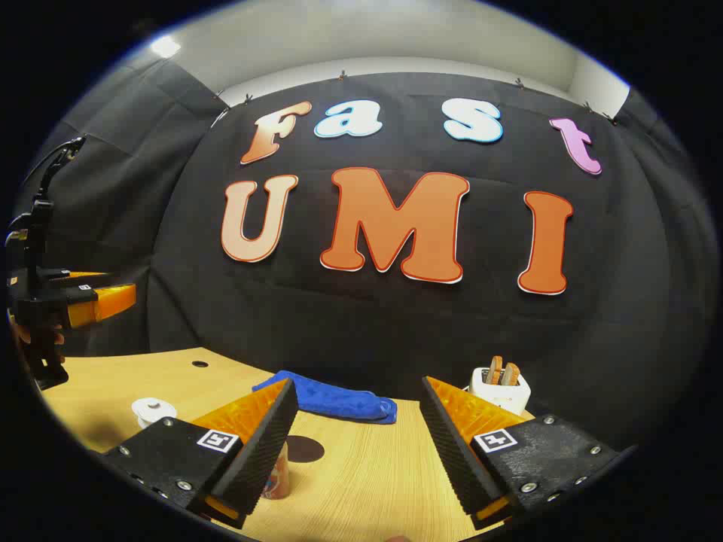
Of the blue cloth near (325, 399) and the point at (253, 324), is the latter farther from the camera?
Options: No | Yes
Yes
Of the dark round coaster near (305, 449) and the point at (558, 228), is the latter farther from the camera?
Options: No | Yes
Yes
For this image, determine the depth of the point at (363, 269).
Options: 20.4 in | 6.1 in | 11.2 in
20.4 in
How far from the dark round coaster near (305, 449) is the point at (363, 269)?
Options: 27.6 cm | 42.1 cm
42.1 cm
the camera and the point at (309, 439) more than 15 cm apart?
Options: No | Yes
Yes
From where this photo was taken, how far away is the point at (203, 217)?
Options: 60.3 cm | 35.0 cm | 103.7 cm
60.3 cm
